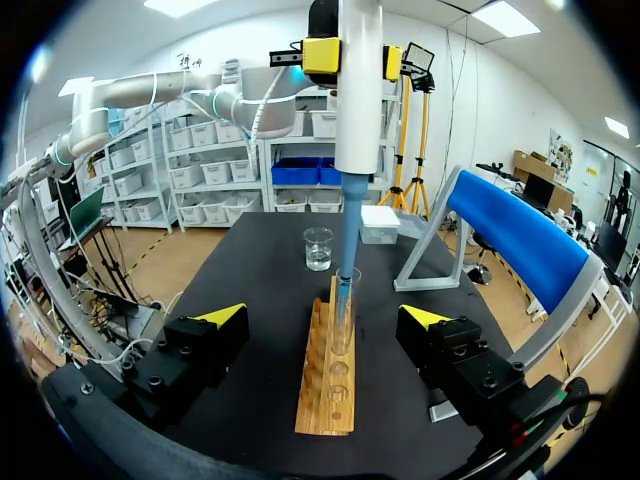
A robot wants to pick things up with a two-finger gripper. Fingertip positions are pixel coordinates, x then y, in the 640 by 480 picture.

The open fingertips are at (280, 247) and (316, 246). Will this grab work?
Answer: No

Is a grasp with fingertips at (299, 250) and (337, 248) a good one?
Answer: Yes

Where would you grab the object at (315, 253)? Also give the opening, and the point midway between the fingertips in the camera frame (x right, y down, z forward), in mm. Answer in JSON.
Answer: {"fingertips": [[300, 253], [337, 250]], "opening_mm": 83, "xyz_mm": [-12, 39, 468]}

